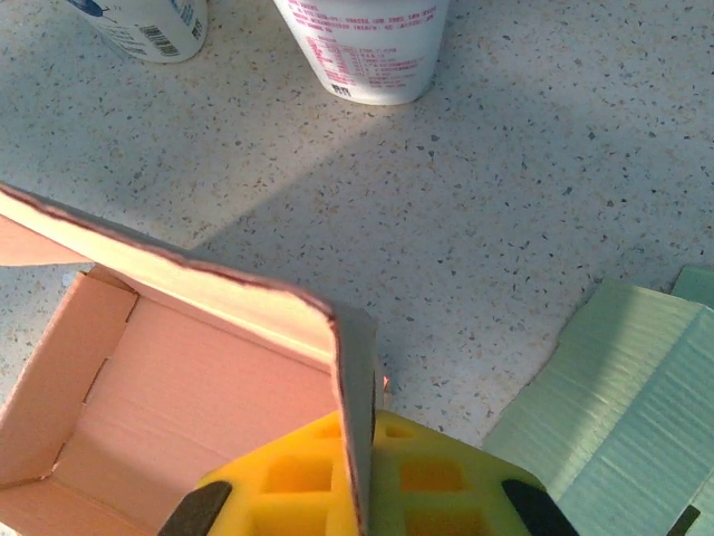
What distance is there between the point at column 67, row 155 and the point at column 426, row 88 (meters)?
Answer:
About 0.218 m.
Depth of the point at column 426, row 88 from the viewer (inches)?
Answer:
Estimated at 9.0 in.
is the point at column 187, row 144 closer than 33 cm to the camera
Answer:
yep
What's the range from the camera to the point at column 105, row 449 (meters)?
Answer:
Roughly 0.217 m.
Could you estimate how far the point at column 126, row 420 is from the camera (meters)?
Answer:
It's 0.219 m away.
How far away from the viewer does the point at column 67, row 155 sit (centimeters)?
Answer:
Around 26.3 cm.
